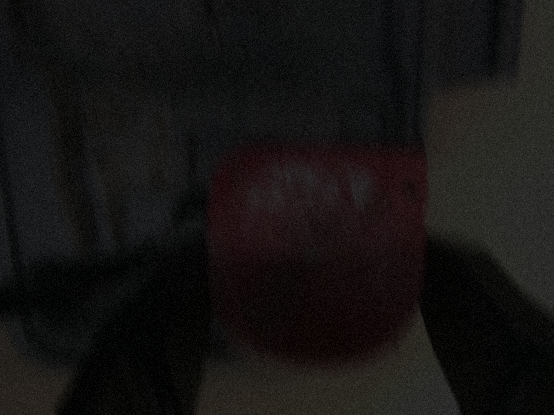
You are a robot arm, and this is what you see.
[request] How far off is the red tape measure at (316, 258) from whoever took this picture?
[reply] Looking through the camera, the red tape measure at (316, 258) is about 84 mm away.
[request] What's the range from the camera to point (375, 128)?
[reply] From where the picture was taken, point (375, 128) is about 114 mm away.
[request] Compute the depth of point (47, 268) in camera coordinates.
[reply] The depth of point (47, 268) is 91 mm.
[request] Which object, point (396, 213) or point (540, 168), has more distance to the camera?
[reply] Depth comparison of point (396, 213) and point (540, 168): the farther is point (540, 168).
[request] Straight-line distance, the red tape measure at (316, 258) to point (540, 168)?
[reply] The vector from the red tape measure at (316, 258) to point (540, 168) has a length of 121 mm.
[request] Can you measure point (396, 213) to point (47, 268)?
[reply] The 3D distance between point (396, 213) and point (47, 268) comes to 93 mm.
